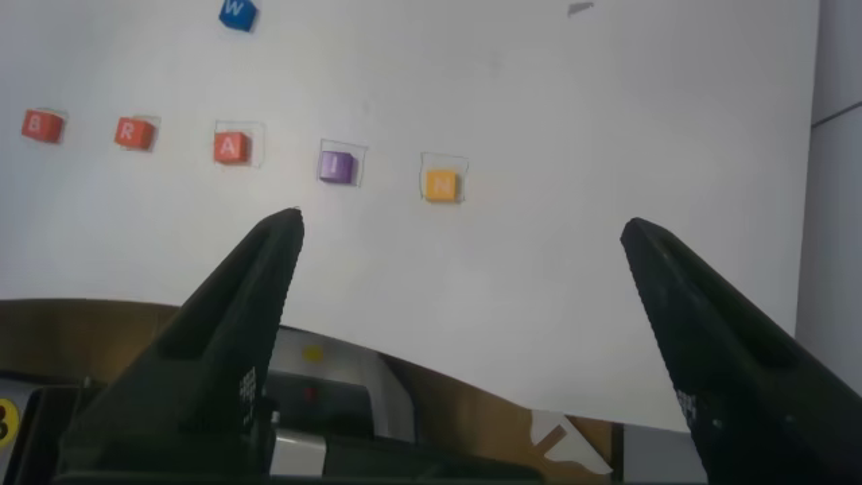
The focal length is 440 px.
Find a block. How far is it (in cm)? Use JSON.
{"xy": [132, 136], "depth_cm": 47.1}
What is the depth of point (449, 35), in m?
0.469
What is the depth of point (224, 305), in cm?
8.8
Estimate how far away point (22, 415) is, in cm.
43.8
